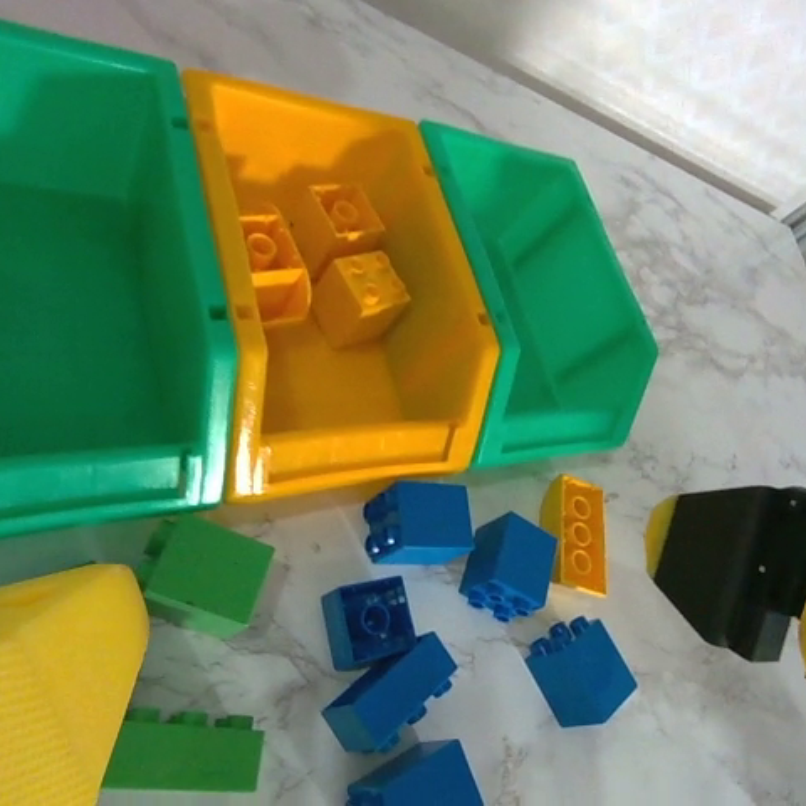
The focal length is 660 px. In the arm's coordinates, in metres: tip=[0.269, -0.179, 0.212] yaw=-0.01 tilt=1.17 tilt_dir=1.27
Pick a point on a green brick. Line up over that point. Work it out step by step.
Green brick: at (202, 571)
Where the gripper would land: (182, 714)
Gap right in the picture: about -0.004 m
Gap up in the picture: about 0.047 m
Picture right, in the arm's axes = (cos(yaw), sin(yaw)) = (cos(-0.01), sin(-0.01)) = (1.000, -0.010)
Picture up, in the arm's axes = (-sin(yaw), cos(yaw)) = (0.010, 1.000)
Move = gap right * picture right + gap up * picture up = -0.004 * (1.000, -0.010) + 0.047 * (0.010, 1.000) = (-0.004, 0.047) m
New position = tip + move = (0.269, -0.179) + (-0.004, 0.047) = (0.265, -0.132) m
Length of the move = sqrt((-0.004)^2 + 0.047^2) = 0.047 m
Lined up before moving (within 0.02 m)? 0.047 >= 0.02, so no
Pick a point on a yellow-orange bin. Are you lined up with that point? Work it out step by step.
Yellow-orange bin: at (388, 407)
Where the gripper would land: (182, 714)
Gap right in the picture: about 0.074 m
Gap up in the picture: about 0.159 m
Picture right, in the arm's axes = (cos(yaw), sin(yaw)) = (cos(-0.01), sin(-0.01)) = (1.000, -0.010)
Picture up, in the arm's axes = (-sin(yaw), cos(yaw)) = (0.010, 1.000)
Move = gap right * picture right + gap up * picture up = 0.074 * (1.000, -0.010) + 0.159 * (0.010, 1.000) = (0.076, 0.158) m
New position = tip + move = (0.269, -0.179) + (0.076, 0.158) = (0.345, -0.021) m
Length of the move = sqrt(0.076^2 + 0.158^2) = 0.175 m
Lined up (within 0.02 m)? 0.175 >= 0.02, so no
